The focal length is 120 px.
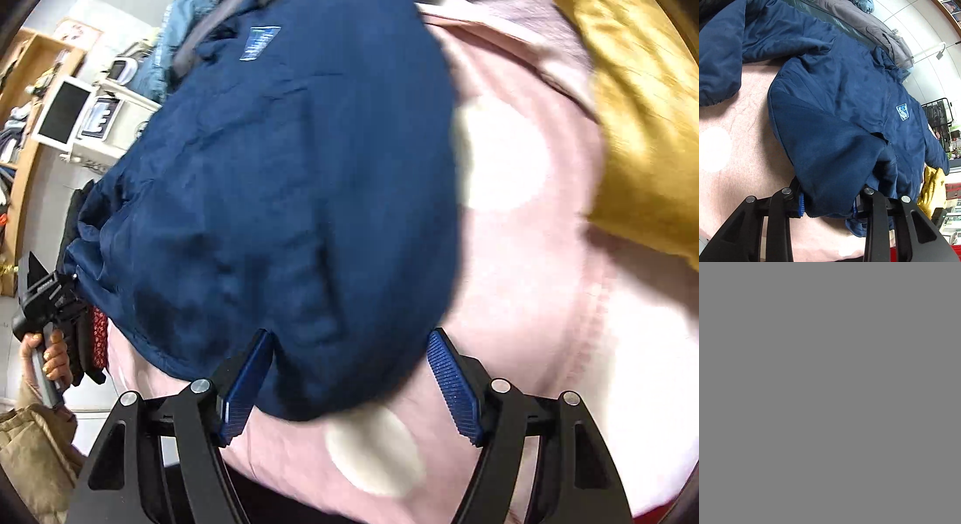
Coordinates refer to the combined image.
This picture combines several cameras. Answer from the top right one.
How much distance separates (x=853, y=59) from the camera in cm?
30.9

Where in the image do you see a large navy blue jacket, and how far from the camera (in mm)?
(839, 97), 242 mm

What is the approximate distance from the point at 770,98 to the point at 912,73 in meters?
1.641

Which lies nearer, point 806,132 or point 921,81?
point 806,132

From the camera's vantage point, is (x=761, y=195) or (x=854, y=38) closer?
(x=761, y=195)

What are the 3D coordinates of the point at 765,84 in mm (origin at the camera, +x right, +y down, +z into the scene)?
(-111, -81, 183)

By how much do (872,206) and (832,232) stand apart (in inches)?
7.13

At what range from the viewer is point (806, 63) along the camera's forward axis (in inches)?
8.01

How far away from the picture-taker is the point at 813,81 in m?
0.210

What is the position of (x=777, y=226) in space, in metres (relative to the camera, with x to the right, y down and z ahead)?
(-0.026, 0.046, 0.043)

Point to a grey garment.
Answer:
(879, 26)

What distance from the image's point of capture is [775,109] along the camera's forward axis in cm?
12.9

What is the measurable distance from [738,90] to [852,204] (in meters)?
0.201

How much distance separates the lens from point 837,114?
0.231 meters

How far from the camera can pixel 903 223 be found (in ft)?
0.149

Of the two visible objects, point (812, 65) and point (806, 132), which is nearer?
point (806, 132)

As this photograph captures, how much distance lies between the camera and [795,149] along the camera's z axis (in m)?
0.098

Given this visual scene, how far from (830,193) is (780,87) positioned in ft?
0.517

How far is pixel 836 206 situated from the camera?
0.072 metres
